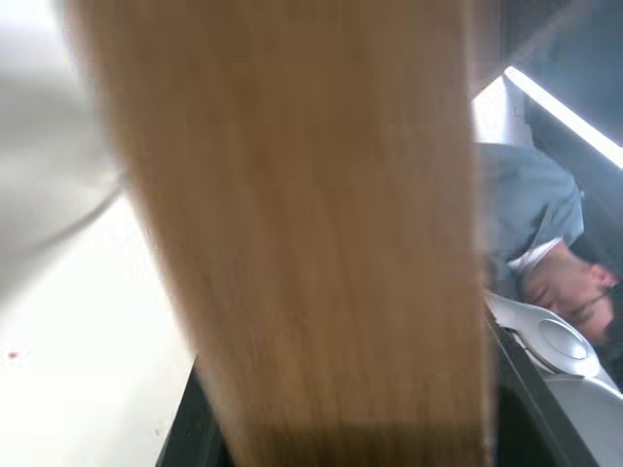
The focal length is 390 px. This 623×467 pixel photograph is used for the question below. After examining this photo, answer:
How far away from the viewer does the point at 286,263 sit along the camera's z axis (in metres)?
0.060

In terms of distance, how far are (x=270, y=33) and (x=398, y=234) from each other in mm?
34

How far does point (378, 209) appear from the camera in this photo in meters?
0.058

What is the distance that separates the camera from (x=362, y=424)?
0.060 meters

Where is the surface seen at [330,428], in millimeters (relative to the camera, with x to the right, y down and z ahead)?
(3, 31, 60)

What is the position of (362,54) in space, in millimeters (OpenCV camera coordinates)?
(7, -25, 52)

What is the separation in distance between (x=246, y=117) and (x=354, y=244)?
0.97 inches

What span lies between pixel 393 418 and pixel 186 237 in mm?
43

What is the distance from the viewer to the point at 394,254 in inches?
2.35

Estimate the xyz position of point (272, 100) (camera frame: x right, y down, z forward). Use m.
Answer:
(-0.006, -0.019, 0.053)

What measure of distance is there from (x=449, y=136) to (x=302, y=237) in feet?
0.086

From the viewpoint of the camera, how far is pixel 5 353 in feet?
0.684

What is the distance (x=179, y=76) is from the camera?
52mm

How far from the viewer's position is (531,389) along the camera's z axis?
6.6 centimetres

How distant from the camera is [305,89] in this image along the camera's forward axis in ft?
0.175

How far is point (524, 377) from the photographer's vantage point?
0.225ft

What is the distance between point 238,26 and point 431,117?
0.029 meters
